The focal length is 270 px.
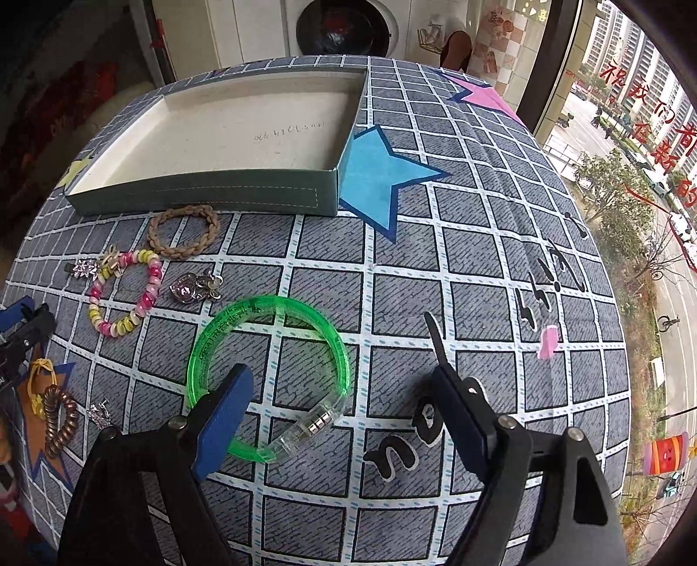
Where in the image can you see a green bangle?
[270,375]

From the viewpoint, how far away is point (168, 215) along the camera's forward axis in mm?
160

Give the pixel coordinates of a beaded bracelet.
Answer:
(124, 301)

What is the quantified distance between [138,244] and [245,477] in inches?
6.85

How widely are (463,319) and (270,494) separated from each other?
12.9 centimetres

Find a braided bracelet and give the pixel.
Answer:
(183, 231)

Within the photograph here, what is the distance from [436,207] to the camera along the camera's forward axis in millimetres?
164

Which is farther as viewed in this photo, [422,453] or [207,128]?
[207,128]

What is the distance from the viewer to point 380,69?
0.30 metres

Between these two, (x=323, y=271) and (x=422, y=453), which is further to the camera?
(x=323, y=271)

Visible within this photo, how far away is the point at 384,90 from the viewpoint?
0.836 feet

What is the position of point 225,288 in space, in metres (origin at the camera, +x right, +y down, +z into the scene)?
(-0.064, -0.005, 0.139)

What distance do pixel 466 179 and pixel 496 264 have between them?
3.10 inches

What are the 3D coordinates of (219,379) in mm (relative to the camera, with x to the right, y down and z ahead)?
(-60, 40, 118)

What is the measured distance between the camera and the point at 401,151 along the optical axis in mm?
191

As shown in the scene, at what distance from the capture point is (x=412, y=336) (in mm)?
127

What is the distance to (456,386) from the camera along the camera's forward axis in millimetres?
90

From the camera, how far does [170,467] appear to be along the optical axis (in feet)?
0.16

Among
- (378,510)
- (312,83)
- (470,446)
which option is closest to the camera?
(470,446)

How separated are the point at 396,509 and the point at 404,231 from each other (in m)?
0.15
